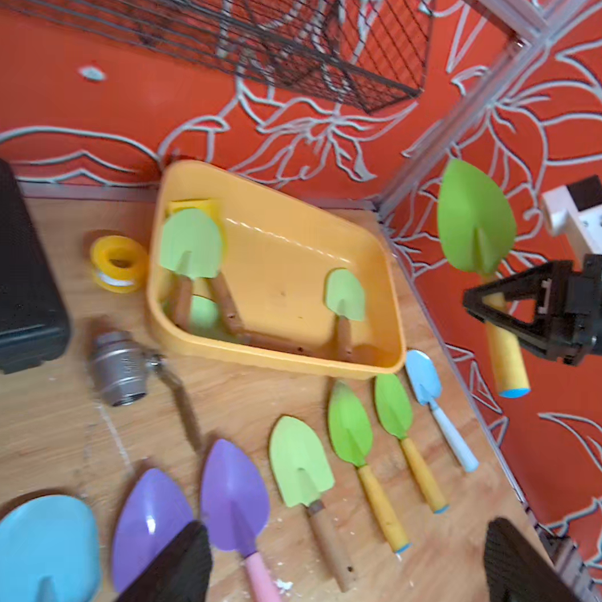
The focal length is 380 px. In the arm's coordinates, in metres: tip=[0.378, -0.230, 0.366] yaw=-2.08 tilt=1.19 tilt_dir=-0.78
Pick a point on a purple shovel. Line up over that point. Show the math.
Purple shovel: pixel (157, 511)
Going straight down, the gripper lands at: (118, 600)
Gap right in the image ≈ 0.011 m
Gap up in the image ≈ 0.065 m
Image right, in the arm's axes = (cos(yaw), sin(yaw)) = (cos(-2.08), sin(-2.08)) = (-0.487, -0.873)
Image up, in the arm's axes = (-sin(yaw), cos(yaw)) = (0.873, -0.487)
Move = gap right × image right + gap up × image up = 0.011 × (-0.487, -0.873) + 0.065 × (0.873, -0.487) = (0.051, -0.041) m
Goal = tip + move = (0.378, -0.230) + (0.051, -0.041) = (0.429, -0.271) m
Length of the move = √(0.051² + (-0.041)²) = 0.065 m
Lined up before the move (within 0.02 m)? 0.065 ≥ 0.02, so no
